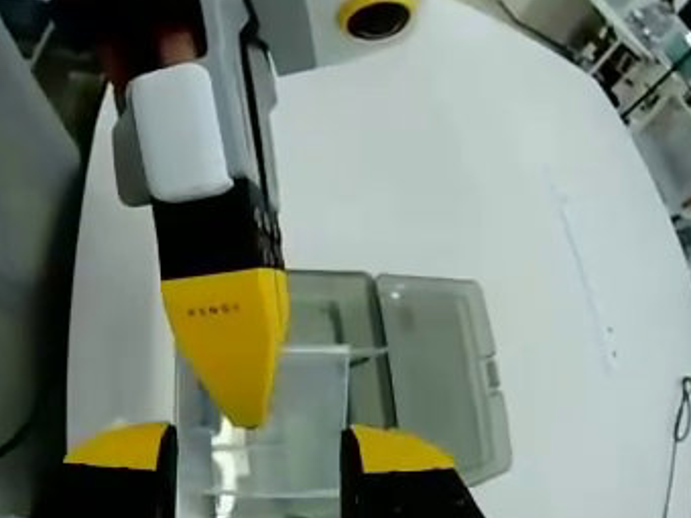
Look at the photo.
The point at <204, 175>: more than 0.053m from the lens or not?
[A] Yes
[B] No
A
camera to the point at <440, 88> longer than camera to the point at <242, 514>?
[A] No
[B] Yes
B
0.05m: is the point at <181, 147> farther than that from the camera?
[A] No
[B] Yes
B
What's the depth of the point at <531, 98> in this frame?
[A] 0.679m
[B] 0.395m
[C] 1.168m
A
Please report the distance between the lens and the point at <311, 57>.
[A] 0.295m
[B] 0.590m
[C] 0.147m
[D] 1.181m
C
